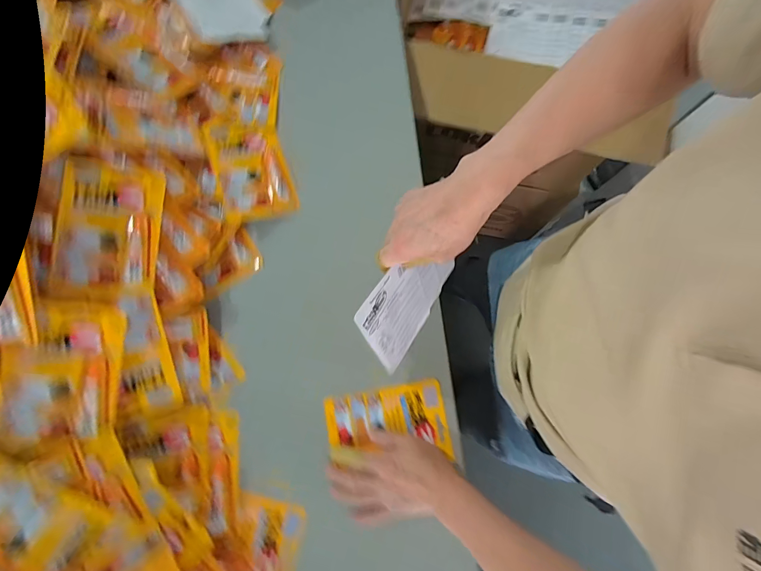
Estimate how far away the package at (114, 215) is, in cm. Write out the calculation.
Edge pixels: (94, 158), (94, 290)
Actual size ≈ 16.8 cm
Size in pixels = 290 − 158 = 132 px
Focal length ≈ 360 px
Distance from the camera = focal length × actual size ÷ size in pixels = 360 × 16.8 ÷ 132 = 45.8 cm
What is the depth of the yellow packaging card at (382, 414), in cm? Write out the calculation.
Edge pixels: (325, 421), (447, 421)
Actual size ≈ 16.6 cm
Size in pixels = 447 − 325 = 122 px
Distance from the camera = focal length × actual size ÷ size in pixels = 360 × 16.6 ÷ 122 = 49.0 cm
